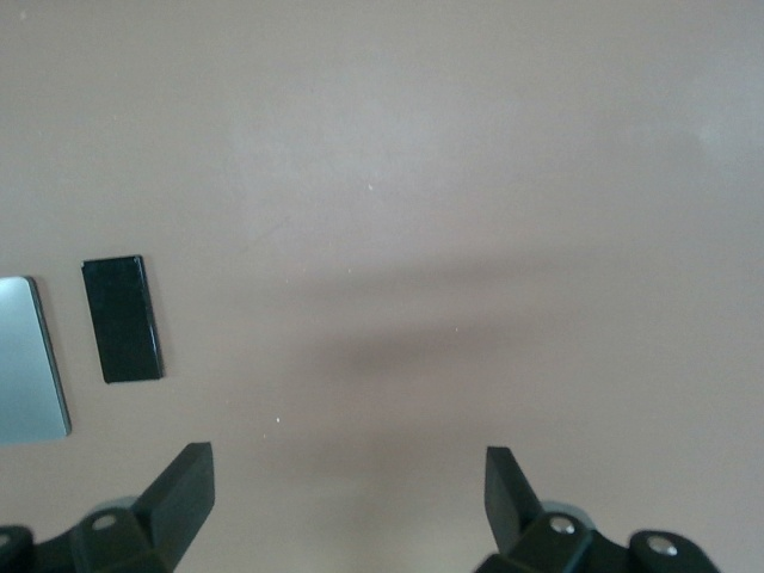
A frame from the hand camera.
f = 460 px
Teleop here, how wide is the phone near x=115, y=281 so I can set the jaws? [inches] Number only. 3.0
